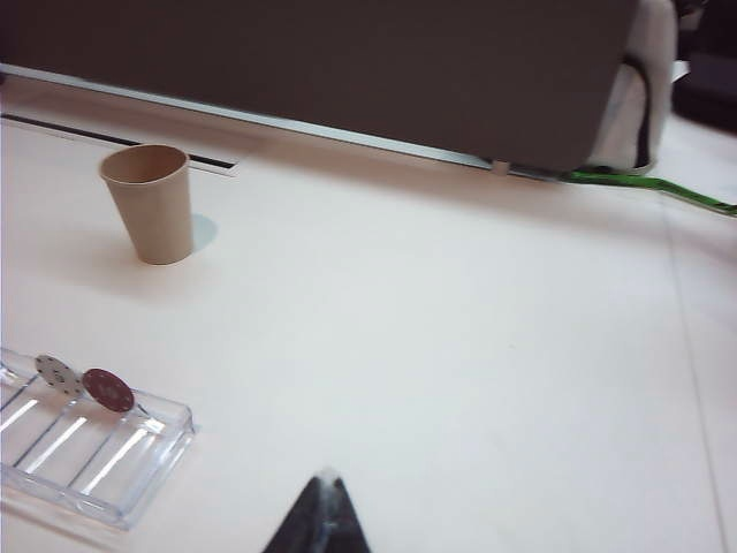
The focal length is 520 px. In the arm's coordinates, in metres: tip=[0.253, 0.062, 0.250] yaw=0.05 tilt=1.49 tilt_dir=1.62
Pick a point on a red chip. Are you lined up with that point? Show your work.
Red chip: pixel (111, 392)
Where the gripper would land if lowered straight down: below the picture
Error right in the picture ~ -0.170 m
Error up in the picture ~ 0.192 m
Picture right, in the arm's axes = (cos(yaw), sin(yaw)) = (cos(0.05), sin(0.05)) = (0.999, 0.050)
Picture up, in the arm's axes = (-sin(yaw), cos(yaw)) = (-0.050, 0.999)
Move = error right * picture right + error up * picture up = -0.170 * (0.999, 0.050) + 0.192 * (-0.050, 0.999) = (-0.179, 0.183) m
Goal = tip + move = (0.253, 0.062) + (-0.179, 0.183) = (0.074, 0.245) m
Length of the move = sqrt((-0.179)**2 + 0.183**2) = 0.256 m
Lined up (within 0.02 m)? 0.256 >= 0.02, so no
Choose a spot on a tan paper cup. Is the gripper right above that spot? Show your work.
Tan paper cup: pixel (150, 204)
Where the gripper would land if lowered straight down: below the picture
Error right in the picture ~ -0.187 m
Error up in the picture ~ 0.347 m
Picture right, in the arm's axes = (cos(yaw), sin(yaw)) = (cos(0.05), sin(0.05)) = (0.999, 0.050)
Picture up, in the arm's axes = (-sin(yaw), cos(yaw)) = (-0.050, 0.999)
Move = error right * picture right + error up * picture up = -0.187 * (0.999, 0.050) + 0.347 * (-0.050, 0.999) = (-0.204, 0.337) m
Goal = tip + move = (0.253, 0.062) + (-0.204, 0.337) = (0.049, 0.399) m
Length of the move = sqrt((-0.204)**2 + 0.337**2) = 0.394 m
Lined up (within 0.02 m)? 0.394 >= 0.02, so no
